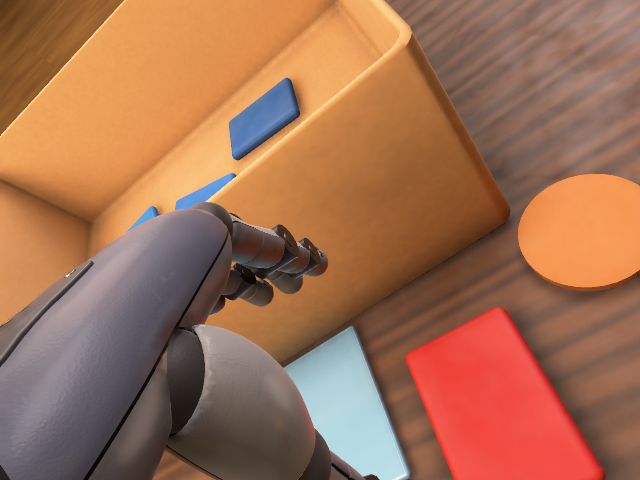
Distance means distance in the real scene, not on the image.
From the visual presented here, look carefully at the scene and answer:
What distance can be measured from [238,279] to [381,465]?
0.688 feet

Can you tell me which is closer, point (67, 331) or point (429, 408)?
point (67, 331)

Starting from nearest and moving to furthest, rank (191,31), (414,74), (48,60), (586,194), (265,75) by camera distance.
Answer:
(414,74) < (586,194) < (191,31) < (265,75) < (48,60)

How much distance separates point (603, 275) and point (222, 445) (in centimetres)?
29.3

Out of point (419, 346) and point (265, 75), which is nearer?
point (419, 346)

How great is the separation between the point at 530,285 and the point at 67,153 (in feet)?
2.249

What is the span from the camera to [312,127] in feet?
0.787

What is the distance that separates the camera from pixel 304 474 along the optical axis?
0.112 metres

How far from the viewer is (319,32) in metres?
0.643

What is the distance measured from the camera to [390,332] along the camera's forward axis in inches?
15.05

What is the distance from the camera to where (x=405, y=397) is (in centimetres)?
35.1

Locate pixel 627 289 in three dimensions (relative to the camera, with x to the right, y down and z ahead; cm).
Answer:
(20.4, 3.3, 29.6)

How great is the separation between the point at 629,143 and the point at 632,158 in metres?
0.014

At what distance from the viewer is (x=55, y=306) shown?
3.52 inches

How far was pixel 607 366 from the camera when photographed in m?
0.285

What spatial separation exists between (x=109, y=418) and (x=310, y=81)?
584mm

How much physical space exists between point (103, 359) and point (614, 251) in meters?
0.324

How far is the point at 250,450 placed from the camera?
0.322ft

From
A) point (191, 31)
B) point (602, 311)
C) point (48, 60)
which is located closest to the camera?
point (602, 311)

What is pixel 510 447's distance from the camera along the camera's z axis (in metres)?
0.281

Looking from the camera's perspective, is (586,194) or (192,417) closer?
(192,417)

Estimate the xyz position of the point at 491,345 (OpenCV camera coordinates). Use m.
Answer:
(0.120, 0.074, 0.313)

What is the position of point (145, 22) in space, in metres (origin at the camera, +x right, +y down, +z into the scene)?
(-0.233, -0.290, 0.595)
